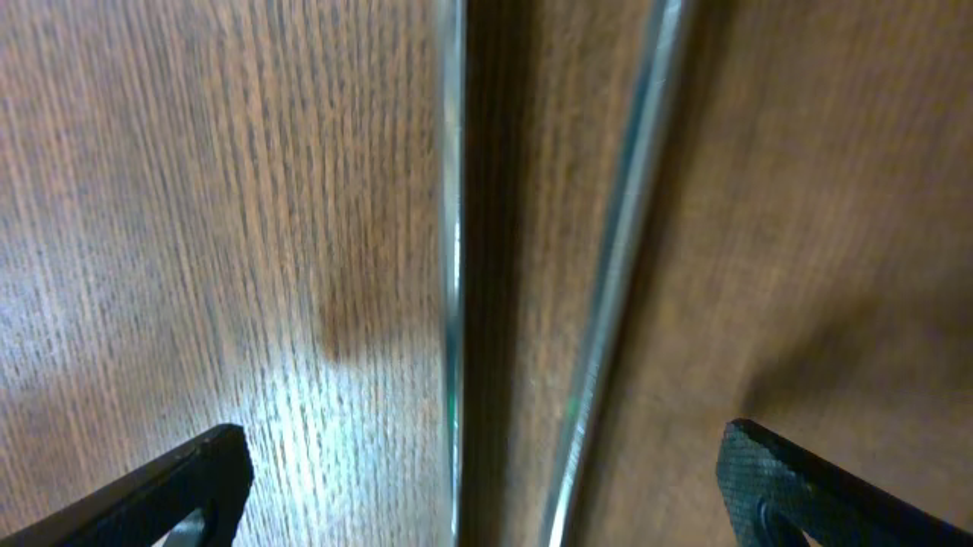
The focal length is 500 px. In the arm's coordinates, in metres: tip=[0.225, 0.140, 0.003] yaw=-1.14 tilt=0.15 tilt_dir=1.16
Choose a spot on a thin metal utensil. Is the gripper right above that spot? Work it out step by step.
Thin metal utensil: at (663, 53)
Spot straight below the gripper: (489, 405)
Gap right in the picture ≈ 0.027 m
Gap up in the picture ≈ 0.071 m
Picture right, in the arm's axes = (cos(yaw), sin(yaw)) = (cos(-1.14), sin(-1.14)) = (0.418, -0.909)
Picture up, in the arm's axes = (-sin(yaw), cos(yaw)) = (0.909, 0.418)
Move = gap right · picture right + gap up · picture up = 0.027 · (0.418, -0.909) + 0.071 · (0.909, 0.418) = (0.076, 0.005) m
New position = tip + move = (0.225, 0.140) + (0.076, 0.005) = (0.301, 0.145) m
Length of the move = √(0.076² + 0.005²) = 0.076 m
Lined up (within 0.02 m)? 0.076 ≥ 0.02, so no
